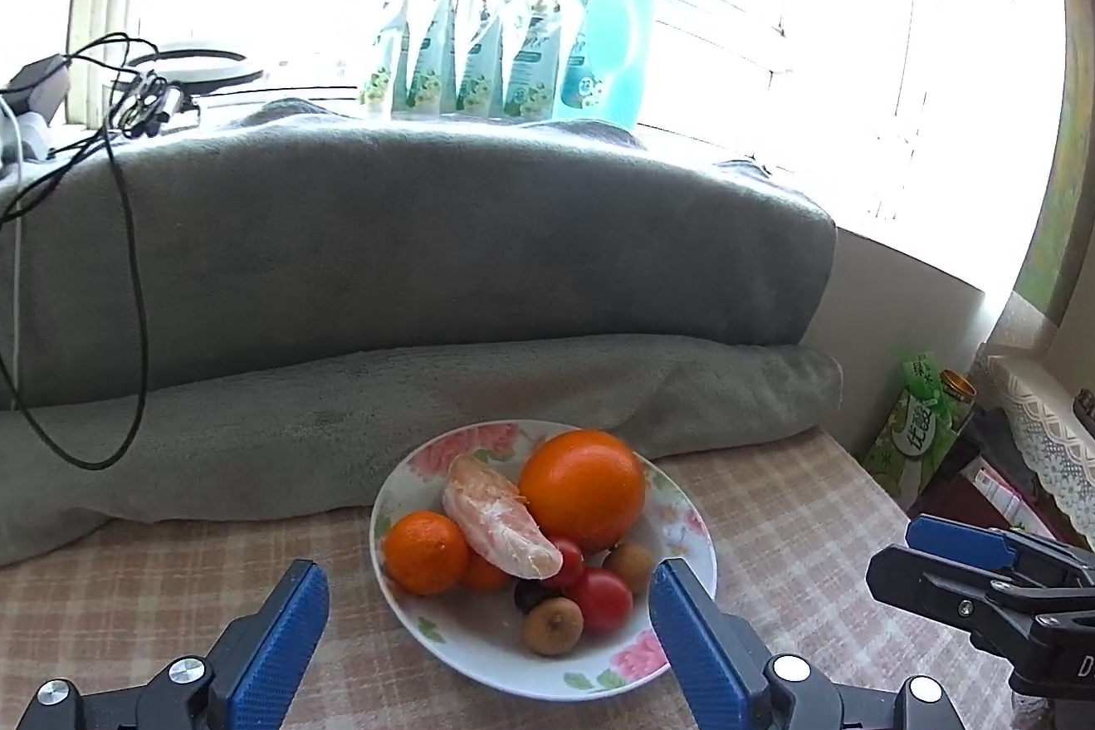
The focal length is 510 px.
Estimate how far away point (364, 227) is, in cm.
24.5
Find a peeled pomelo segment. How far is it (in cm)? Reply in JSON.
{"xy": [482, 502], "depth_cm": 21.5}
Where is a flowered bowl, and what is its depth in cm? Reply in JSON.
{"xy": [473, 633], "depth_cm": 21.7}
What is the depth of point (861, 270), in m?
0.413
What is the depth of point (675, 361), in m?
0.341
